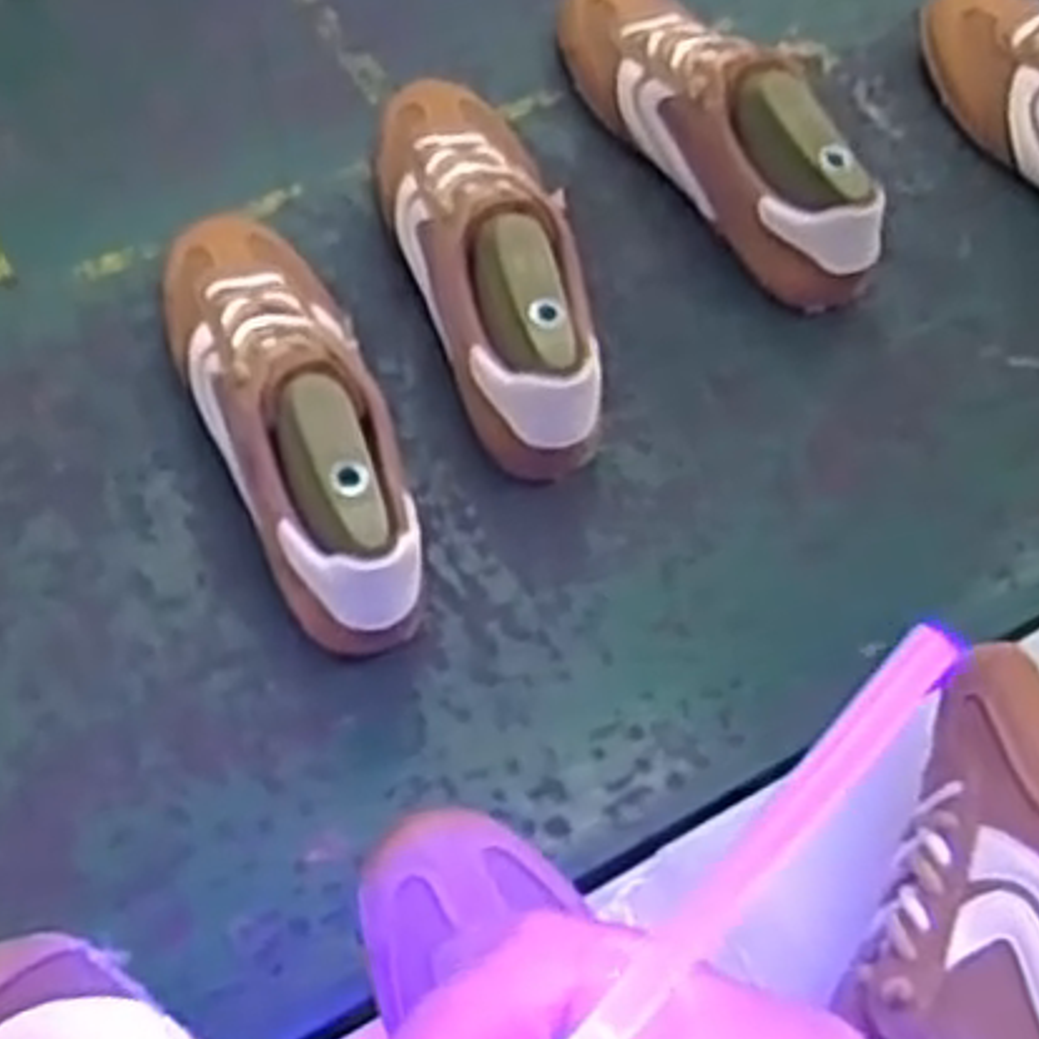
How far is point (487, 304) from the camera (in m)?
0.797
